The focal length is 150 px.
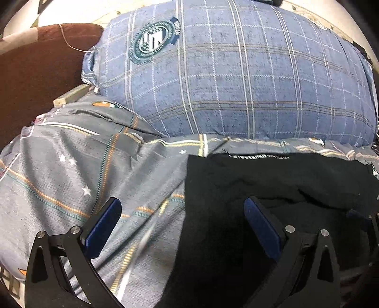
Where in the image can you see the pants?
(272, 189)

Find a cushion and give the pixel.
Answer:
(36, 71)

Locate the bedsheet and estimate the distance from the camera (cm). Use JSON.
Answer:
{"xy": [94, 171], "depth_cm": 22.8}

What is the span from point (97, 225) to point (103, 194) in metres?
0.175

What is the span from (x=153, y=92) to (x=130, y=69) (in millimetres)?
102

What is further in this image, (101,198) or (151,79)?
(151,79)

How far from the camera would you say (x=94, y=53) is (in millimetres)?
391

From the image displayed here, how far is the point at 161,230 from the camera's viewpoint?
164 mm

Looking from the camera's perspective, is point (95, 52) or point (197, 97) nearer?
point (197, 97)

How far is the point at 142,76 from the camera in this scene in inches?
13.33

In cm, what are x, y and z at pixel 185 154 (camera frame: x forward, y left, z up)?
(30.6, -0.7, 0.2)

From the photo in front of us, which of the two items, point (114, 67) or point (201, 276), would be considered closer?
point (201, 276)

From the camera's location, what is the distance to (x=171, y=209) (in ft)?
0.607

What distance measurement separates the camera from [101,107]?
31.6cm

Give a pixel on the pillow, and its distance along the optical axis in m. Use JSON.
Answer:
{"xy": [236, 83], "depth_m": 0.303}

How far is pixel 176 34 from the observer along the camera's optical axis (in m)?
0.287

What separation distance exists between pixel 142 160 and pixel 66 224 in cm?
19.1

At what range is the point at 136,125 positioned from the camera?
1.154 ft

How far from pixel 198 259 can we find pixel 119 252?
0.097 meters

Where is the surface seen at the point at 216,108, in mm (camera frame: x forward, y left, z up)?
(335, -82, 113)

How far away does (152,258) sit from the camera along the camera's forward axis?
14.0 centimetres
